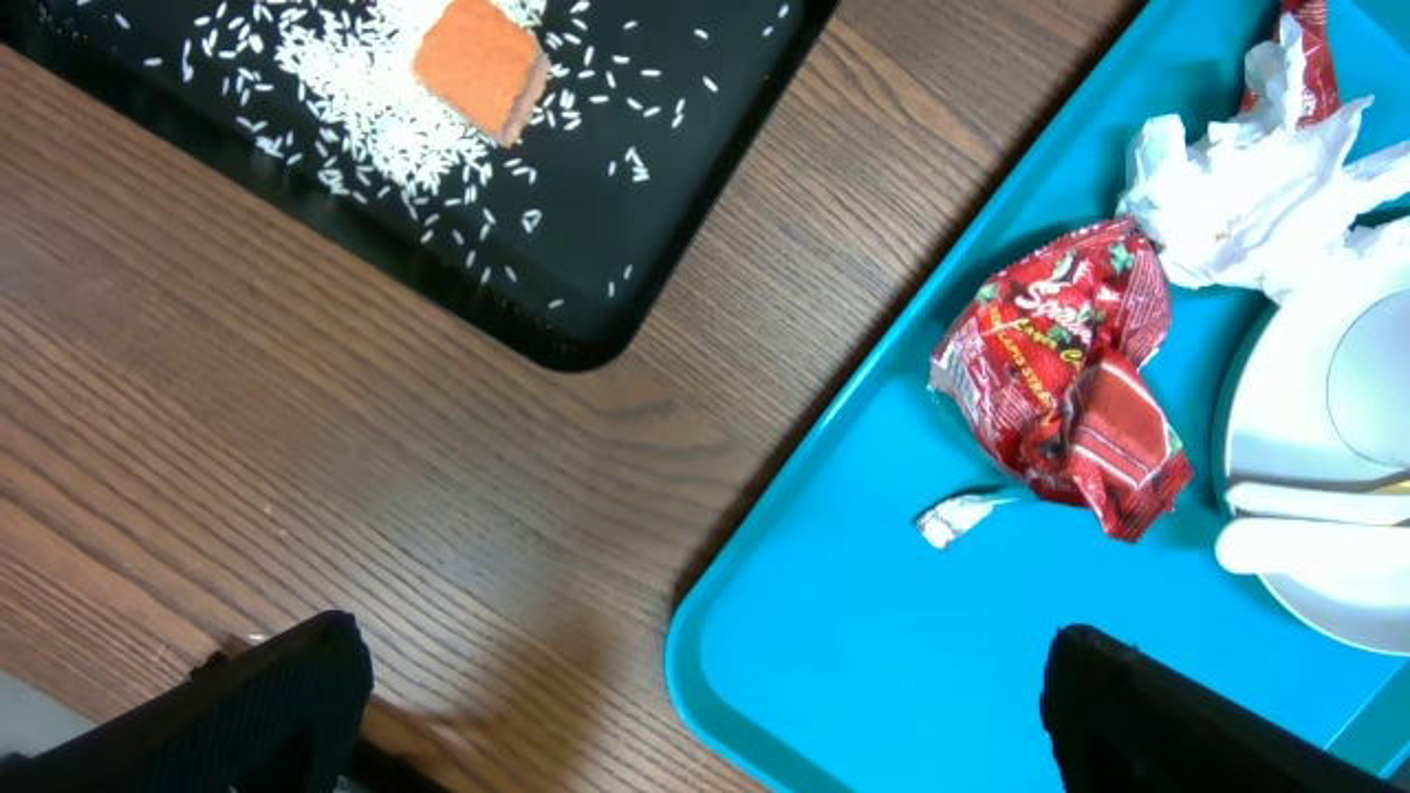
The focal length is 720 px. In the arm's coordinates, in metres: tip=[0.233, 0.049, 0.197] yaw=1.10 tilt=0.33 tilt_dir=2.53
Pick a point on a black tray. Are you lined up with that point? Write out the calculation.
Black tray: pixel (560, 300)
Going straight down, the gripper lands at: (681, 417)
Offset right in the picture ≈ -0.049 m
Offset up in the picture ≈ 0.048 m
Picture right, in the arm's axes = (cos(yaw), sin(yaw)) = (cos(1.10), sin(1.10)) = (0.454, 0.891)
Picture up, in the arm's axes = (-sin(yaw), cos(yaw)) = (-0.891, 0.454)
Move = offset right * picture right + offset up * picture up = -0.049 * (0.454, 0.891) + 0.048 * (-0.891, 0.454) = (-0.065, -0.022) m
New position = tip + move = (0.233, 0.049) + (-0.065, -0.022) = (0.168, 0.027) m
Length of the move = sqrt((-0.065)^2 + (-0.022)^2) = 0.069 m
Lined up (within 0.02 m)? 0.069 >= 0.02, so no
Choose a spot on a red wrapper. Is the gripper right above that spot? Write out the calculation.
Red wrapper: pixel (1045, 349)
Going straight down, the gripper lands at: (681, 417)
Offset right in the picture ≈ 0.141 m
Offset up in the picture ≈ 0.031 m
Picture right, in the arm's axes = (cos(yaw), sin(yaw)) = (cos(1.10), sin(1.10)) = (0.454, 0.891)
Picture up, in the arm's axes = (-sin(yaw), cos(yaw)) = (-0.891, 0.454)
Move = offset right * picture right + offset up * picture up = 0.141 * (0.454, 0.891) + 0.031 * (-0.891, 0.454) = (0.036, 0.140) m
New position = tip + move = (0.233, 0.049) + (0.036, 0.140) = (0.269, 0.189) m
Length of the move = sqrt(0.036^2 + 0.140^2) = 0.145 m
Lined up (within 0.02 m)? 0.145 >= 0.02, so no
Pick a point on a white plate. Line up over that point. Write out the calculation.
White plate: pixel (1285, 448)
Going straight down, the gripper lands at: (681, 417)
Offset right in the picture ≈ 0.255 m
Offset up in the picture ≈ -0.011 m
Picture right, in the arm's axes = (cos(yaw), sin(yaw)) = (cos(1.10), sin(1.10)) = (0.454, 0.891)
Picture up, in the arm's axes = (-sin(yaw), cos(yaw)) = (-0.891, 0.454)
Move = offset right * picture right + offset up * picture up = 0.255 * (0.454, 0.891) + (-0.011) * (-0.891, 0.454) = (0.126, 0.222) m
New position = tip + move = (0.233, 0.049) + (0.126, 0.222) = (0.359, 0.271) m
Length of the move = sqrt(0.126^2 + 0.222^2) = 0.255 m
Lined up to begin with (within 0.02 m)? 0.255 >= 0.02, so no
